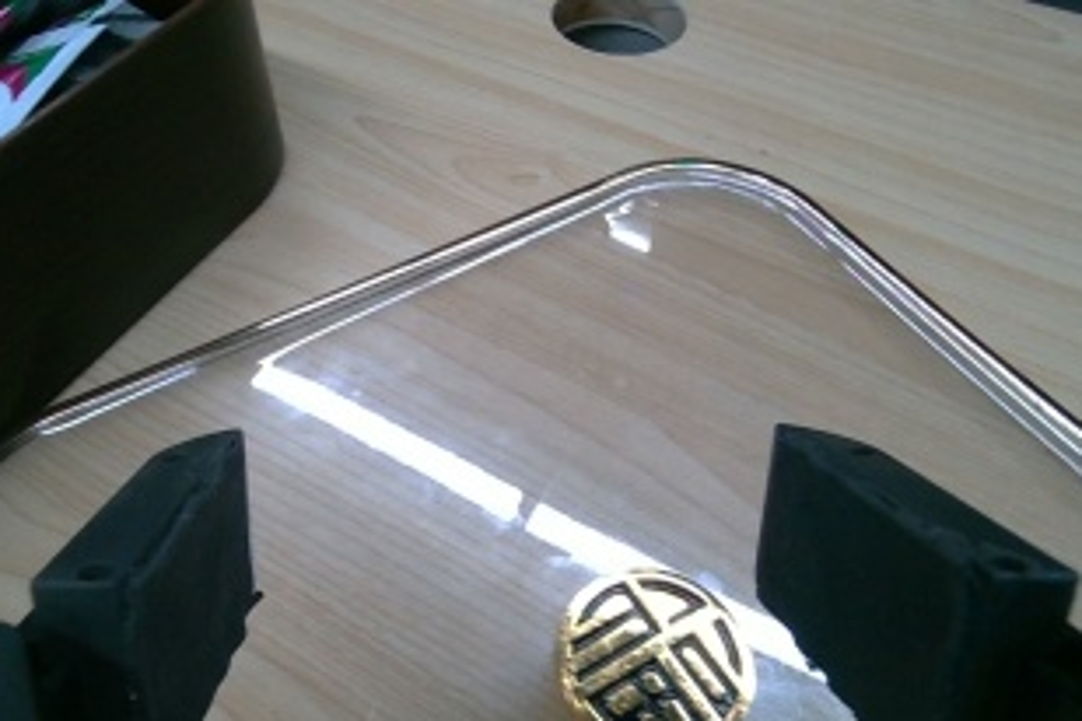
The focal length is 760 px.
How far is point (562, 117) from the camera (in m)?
0.253
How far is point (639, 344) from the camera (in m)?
0.202
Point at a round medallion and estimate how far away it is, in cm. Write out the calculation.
Location: (656, 656)
Edge pixels: (562, 666), (751, 666)
Size in pixels = 751 - 562 = 189 px
Real size: about 3.7 cm
Depth = focal length * real size / size in pixels = 760 * 3.7 / 189 = 14.9 cm
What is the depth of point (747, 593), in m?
0.165
